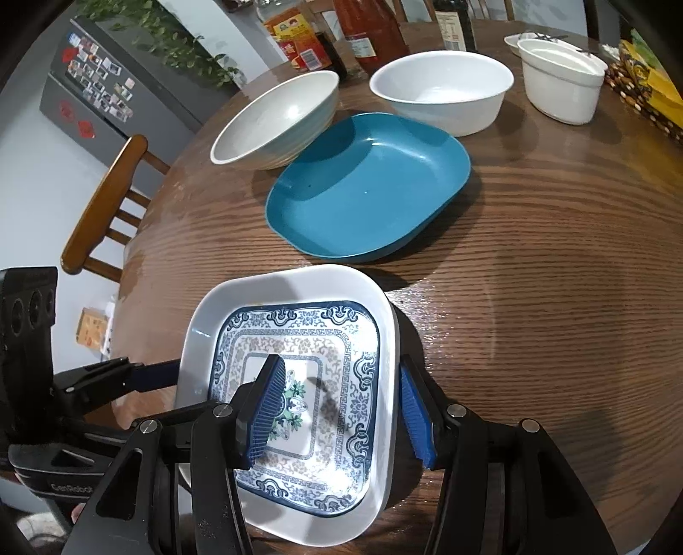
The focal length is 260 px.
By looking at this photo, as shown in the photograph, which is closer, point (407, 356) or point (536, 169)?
point (407, 356)

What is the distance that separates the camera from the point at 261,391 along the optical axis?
0.288ft

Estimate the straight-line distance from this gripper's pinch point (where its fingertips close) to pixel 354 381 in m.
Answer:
0.01

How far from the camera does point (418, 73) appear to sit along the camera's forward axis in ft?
0.58

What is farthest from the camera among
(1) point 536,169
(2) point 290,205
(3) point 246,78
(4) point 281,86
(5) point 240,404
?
(3) point 246,78

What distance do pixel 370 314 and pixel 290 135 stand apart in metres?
0.14

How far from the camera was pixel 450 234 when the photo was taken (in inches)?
5.72

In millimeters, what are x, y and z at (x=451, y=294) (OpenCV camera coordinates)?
(60, 2, 133)

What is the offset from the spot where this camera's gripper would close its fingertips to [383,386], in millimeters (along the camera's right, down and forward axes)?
(19, 7, -15)

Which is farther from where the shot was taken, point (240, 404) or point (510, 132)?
point (510, 132)

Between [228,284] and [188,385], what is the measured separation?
7.9cm

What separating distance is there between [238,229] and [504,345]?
23.2 cm

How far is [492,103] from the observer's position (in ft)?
0.39

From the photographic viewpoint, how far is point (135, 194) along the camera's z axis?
56.1cm

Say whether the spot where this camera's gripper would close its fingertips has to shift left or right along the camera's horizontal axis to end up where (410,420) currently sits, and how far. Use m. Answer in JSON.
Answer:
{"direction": "right", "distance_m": 0.025}

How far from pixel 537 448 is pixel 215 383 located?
18.6 centimetres

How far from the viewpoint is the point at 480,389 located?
0.356ft

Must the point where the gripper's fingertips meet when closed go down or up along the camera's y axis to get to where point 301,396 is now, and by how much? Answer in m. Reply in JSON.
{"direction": "down", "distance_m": 0.021}

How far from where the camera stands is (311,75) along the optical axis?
0.671 ft

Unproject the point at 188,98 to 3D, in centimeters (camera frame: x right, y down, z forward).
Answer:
(-72.6, -92.7, 85.9)

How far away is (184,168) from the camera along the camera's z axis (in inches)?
16.05

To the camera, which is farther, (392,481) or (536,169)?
(536,169)

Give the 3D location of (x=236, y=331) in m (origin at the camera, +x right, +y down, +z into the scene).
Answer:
(-0.070, 0.028, 0.170)

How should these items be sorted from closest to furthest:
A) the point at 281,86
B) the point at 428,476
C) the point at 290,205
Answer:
the point at 428,476
the point at 290,205
the point at 281,86

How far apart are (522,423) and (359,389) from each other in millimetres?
78

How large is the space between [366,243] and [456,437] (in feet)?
0.41

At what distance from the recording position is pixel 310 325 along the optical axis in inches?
5.77
